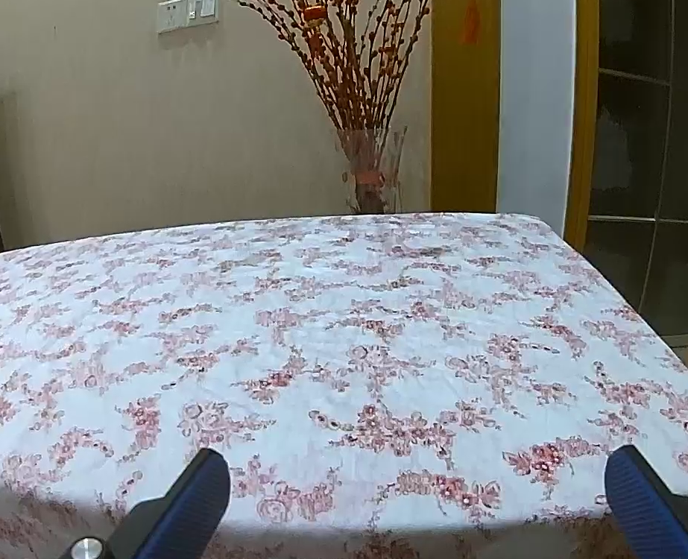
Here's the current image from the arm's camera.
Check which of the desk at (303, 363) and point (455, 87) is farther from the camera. point (455, 87)
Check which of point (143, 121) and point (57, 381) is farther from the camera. point (143, 121)
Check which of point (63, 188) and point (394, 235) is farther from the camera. point (63, 188)
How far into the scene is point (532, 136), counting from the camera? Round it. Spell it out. one hundred four centimetres
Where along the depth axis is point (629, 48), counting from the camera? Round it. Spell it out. one hundred fifteen centimetres
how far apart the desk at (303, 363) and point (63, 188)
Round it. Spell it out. one hundred eighteen centimetres
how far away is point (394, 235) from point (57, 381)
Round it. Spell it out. forty-seven centimetres
